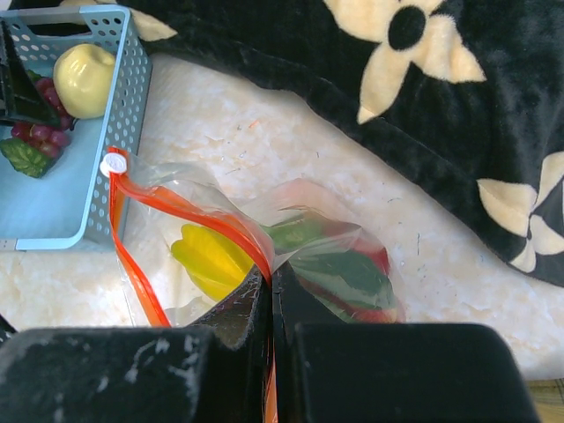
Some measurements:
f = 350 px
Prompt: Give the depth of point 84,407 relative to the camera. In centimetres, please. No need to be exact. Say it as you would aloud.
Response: Three centimetres

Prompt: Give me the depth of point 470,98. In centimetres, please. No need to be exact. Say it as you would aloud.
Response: Twenty-eight centimetres

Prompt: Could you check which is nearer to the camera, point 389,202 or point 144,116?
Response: Point 389,202

